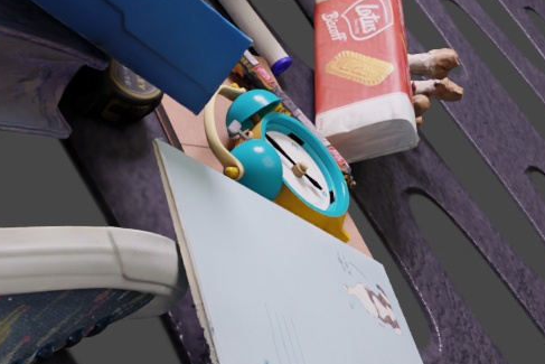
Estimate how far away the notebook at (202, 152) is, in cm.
72.3
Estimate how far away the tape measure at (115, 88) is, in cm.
65.6
